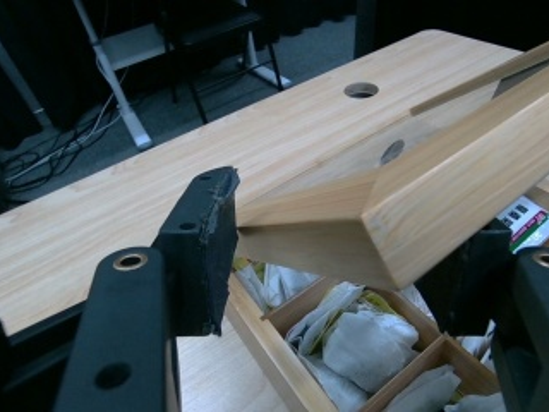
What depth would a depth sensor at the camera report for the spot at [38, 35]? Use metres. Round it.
1.73
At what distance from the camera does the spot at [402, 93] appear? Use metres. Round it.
0.52
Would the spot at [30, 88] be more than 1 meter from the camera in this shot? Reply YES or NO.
YES
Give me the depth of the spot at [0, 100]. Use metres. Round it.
1.83
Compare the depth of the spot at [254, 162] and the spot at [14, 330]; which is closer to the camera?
spot at [14, 330]
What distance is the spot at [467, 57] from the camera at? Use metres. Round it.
0.57
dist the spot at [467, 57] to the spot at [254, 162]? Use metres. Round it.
0.39
